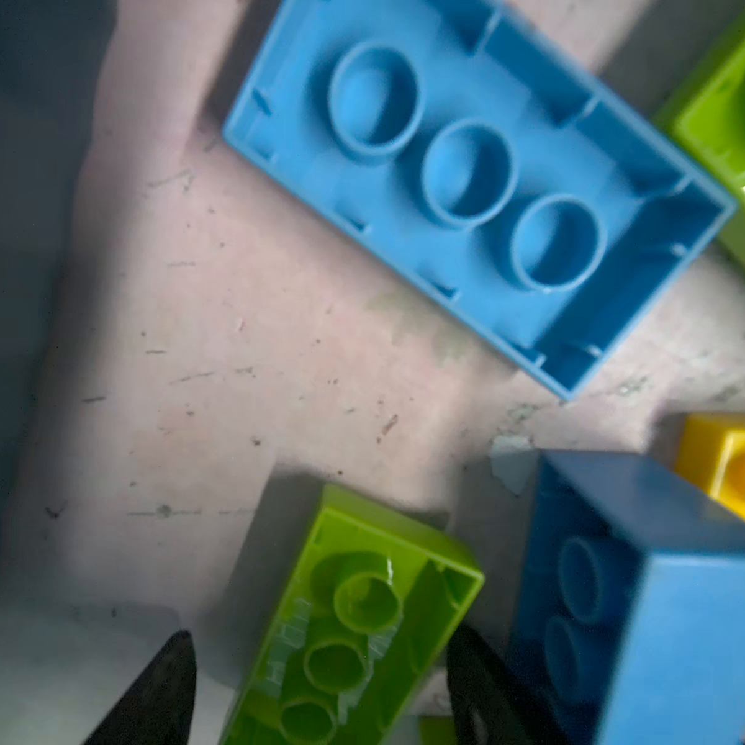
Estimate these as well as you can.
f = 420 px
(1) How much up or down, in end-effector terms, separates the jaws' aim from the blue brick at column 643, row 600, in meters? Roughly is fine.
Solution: 0.04 m up
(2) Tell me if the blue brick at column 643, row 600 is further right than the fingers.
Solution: Yes
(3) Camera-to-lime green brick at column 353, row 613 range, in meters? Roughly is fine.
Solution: Around 0.08 m
